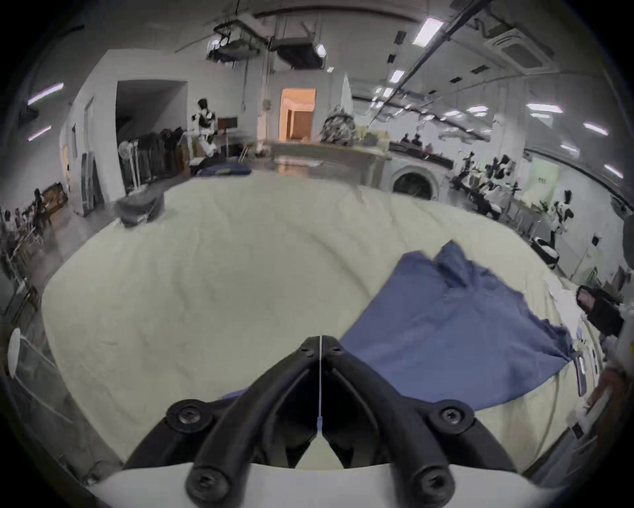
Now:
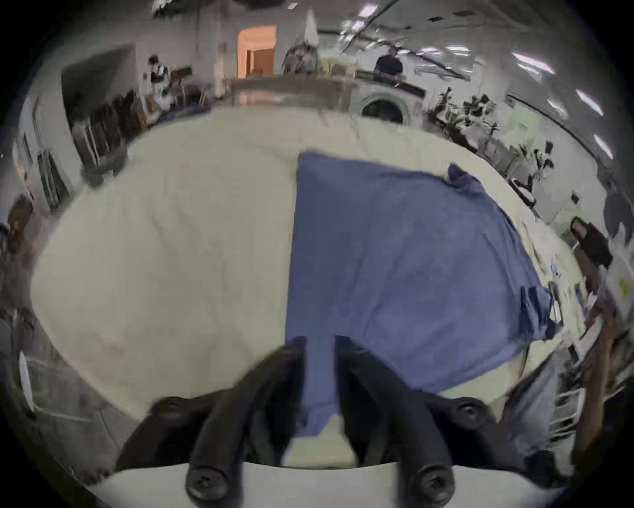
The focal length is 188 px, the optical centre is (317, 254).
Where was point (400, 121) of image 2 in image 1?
[429, 194]
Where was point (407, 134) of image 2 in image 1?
[437, 213]
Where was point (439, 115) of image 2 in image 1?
[463, 181]
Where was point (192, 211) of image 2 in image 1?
[220, 293]
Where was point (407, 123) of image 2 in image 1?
[436, 196]
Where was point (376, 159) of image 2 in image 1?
[409, 248]
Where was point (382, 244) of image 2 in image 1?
[409, 353]
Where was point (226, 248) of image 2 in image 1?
[251, 346]
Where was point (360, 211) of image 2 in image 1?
[391, 315]
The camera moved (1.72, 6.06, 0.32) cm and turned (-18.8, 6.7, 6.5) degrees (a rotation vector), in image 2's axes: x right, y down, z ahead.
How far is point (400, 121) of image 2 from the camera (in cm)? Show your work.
Match in image 1: (429, 194)
Lens distortion: too large to triangulate
Depth ~ 119.0 cm
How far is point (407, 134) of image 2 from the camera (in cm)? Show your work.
Match in image 1: (437, 213)
Lens distortion: too large to triangulate
Depth ~ 64.5 cm
